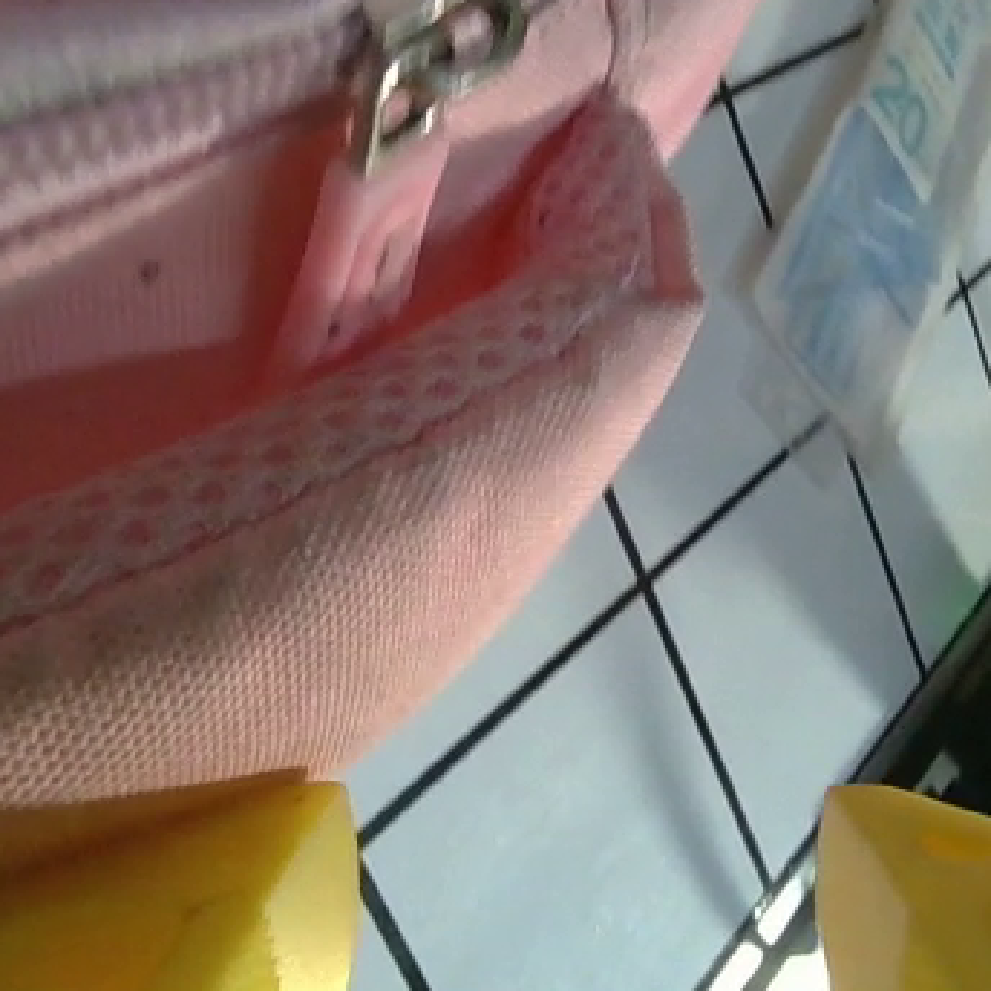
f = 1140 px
(1) Across and up/down, how far is the large soft pink fabric backpack at pixel column 171, row 272 from where the TCP is pointing?
(A) left 3.6 cm / up 4.0 cm
(B) right 3.6 cm / down 4.0 cm
(C) left 3.6 cm / down 4.0 cm
(D) right 3.6 cm / up 4.0 cm
Solution: (A)
(2) What's the approach-axis offset to the large soft pink fabric backpack at pixel column 171, row 272 from the fingertips?
(A) 1.3 cm
(B) 2.5 cm
Solution: (B)
